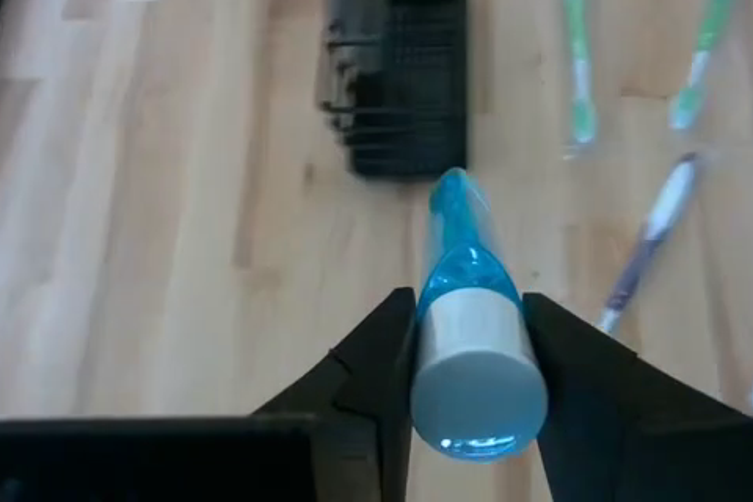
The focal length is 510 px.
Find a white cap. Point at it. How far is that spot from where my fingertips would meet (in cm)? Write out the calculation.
Where the fingertips would meet: pixel (466, 313), depth ≈ 11.0 cm
White cap: pixel (480, 392), depth ≈ 8.0 cm
Ahead = object depth − fingertip depth = 8.0 − 11.0 = -3.0 cm
Right of the fingertips ≈ 0.0 cm
Down from the fingertips ≈ 0.8 cm
Straight-line distance = √(ahead² + right² + down²) = √((-3.0)² + 0.0² + 0.8²) = 3.1 cm
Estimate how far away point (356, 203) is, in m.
0.36
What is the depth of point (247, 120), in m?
0.40
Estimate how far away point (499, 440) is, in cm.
8.3
